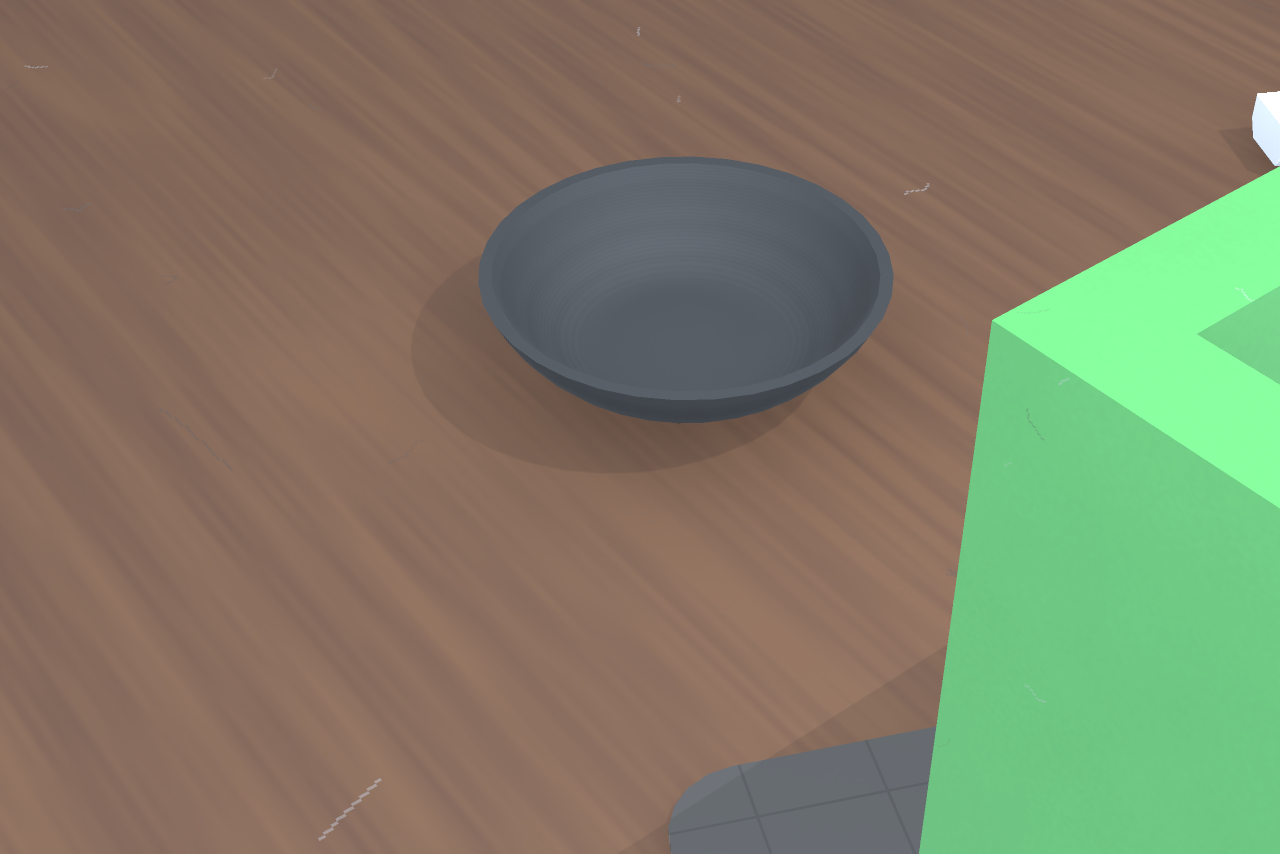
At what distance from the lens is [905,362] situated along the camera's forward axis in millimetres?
459

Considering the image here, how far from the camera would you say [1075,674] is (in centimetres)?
20.2

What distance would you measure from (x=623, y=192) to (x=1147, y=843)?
29.9 centimetres

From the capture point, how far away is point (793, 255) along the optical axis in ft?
1.550

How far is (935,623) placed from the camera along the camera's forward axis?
0.395m

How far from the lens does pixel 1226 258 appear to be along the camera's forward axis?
0.197m

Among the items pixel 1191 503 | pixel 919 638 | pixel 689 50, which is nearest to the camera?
pixel 1191 503

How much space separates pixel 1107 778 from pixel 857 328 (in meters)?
0.241

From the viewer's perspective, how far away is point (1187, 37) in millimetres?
575

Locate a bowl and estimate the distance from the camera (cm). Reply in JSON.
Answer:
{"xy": [685, 286], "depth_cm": 47.6}

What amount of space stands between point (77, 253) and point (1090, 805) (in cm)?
35.4

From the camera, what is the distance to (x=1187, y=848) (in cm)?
19.8

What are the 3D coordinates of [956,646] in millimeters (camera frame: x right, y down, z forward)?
(35, 24, 217)

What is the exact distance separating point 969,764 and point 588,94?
0.357m

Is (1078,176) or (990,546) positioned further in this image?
(1078,176)

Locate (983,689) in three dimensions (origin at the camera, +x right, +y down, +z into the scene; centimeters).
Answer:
(3.8, 2.9, 21.6)

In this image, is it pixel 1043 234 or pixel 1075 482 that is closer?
pixel 1075 482

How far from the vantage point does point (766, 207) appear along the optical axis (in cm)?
47.7
